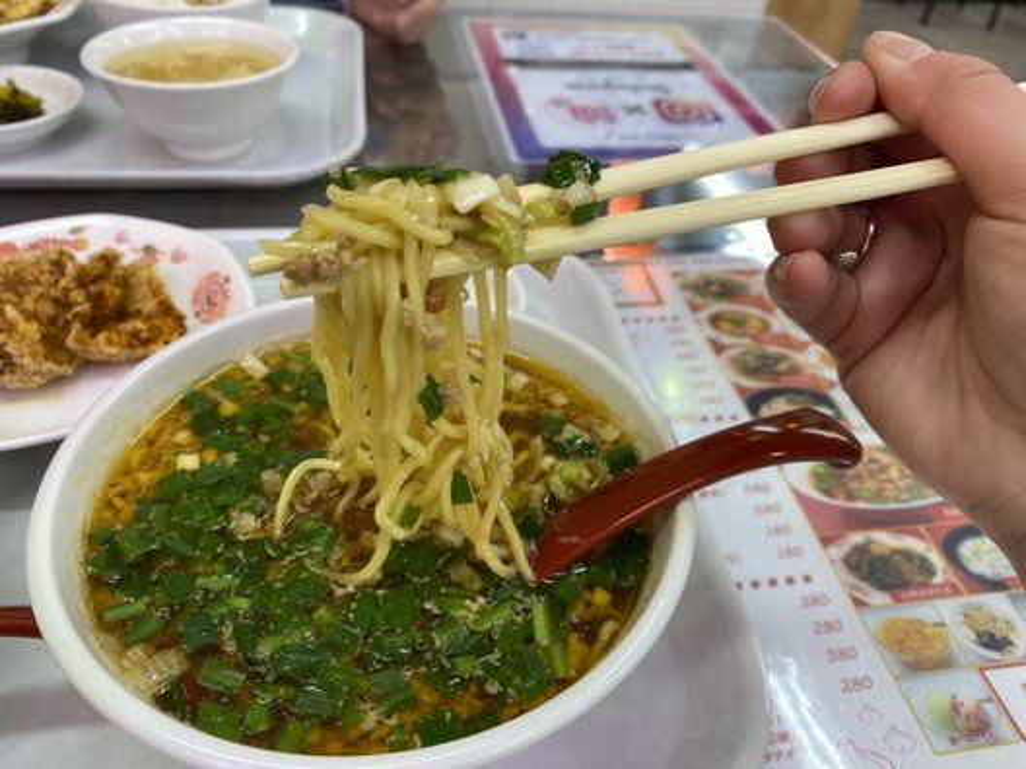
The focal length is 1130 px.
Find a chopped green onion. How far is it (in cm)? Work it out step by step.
Pixel: (570, 169)
Edge pixels: (543, 173), (601, 167)
Size in pixels = √((601 − 543)² + (173 − 167)²) = 58 px
Real size ≈ 1.8 cm
Depth = focal length × real size ÷ size in pixels = 1130 × 1.8 ÷ 58 = 35.1 cm
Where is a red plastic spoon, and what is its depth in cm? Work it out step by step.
Pixel: (690, 478)
Edge pixels: (531, 556), (834, 420)
Size in pixels = √((834 − 531)² + (556 − 420)²) = 332 px
Real size ≈ 10.8 cm
Depth = focal length × real size ÷ size in pixels = 1130 × 10.8 ÷ 332 = 36.8 cm
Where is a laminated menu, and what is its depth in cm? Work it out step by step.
Pixel: (607, 90)
Edge pixels: (478, 66), (770, 121)
Size in pixels = √((770 − 478)² + (121 − 66)²) = 297 px
Real size ≈ 19.4 cm
Depth = focal length × real size ÷ size in pixels = 1130 × 19.4 ÷ 297 = 73.8 cm
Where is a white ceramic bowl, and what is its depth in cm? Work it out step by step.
Pixel: (195, 103)
Edge pixels: (82, 65), (278, 100)
Size in pixels = √((278 − 82)² + (100 − 65)²) = 199 px
Real size ≈ 10.1 cm
Depth = focal length × real size ÷ size in pixels = 1130 × 10.1 ÷ 199 = 57.4 cm
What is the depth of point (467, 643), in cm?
35.3
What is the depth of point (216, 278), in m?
0.49
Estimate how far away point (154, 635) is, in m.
0.35
